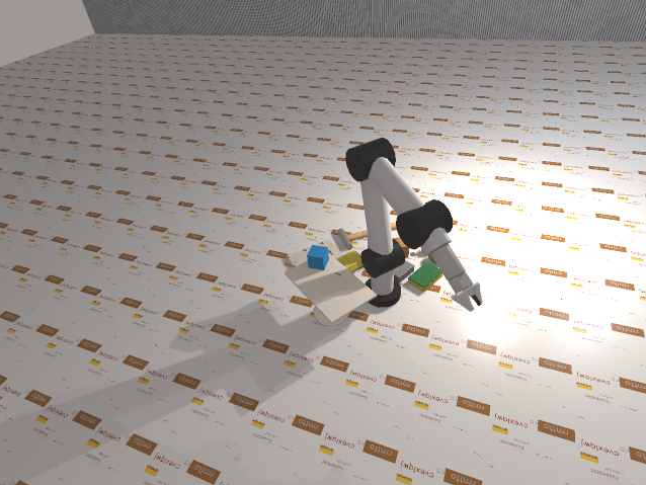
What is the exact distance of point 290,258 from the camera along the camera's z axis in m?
1.56

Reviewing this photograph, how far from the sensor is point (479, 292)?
998 millimetres

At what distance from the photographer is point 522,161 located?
1987 millimetres

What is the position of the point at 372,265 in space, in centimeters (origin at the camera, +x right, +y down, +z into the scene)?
(15.1, 7.1, 126.6)

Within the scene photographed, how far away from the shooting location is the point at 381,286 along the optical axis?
132.8 cm

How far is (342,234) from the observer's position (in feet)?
5.34

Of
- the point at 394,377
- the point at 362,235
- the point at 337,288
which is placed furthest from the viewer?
the point at 362,235

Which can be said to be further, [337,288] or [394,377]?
[337,288]

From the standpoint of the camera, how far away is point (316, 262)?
130.5 cm

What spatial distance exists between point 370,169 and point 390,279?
396 mm

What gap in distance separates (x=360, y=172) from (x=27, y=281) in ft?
4.54

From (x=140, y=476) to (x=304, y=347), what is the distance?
1.727ft

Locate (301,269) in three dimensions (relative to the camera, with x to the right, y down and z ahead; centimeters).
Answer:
(-6.9, 8.8, 132.8)

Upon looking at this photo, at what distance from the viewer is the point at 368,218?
47.37 inches

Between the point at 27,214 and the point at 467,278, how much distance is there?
2039mm

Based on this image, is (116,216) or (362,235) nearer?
(362,235)

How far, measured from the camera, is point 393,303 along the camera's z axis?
53.20 inches
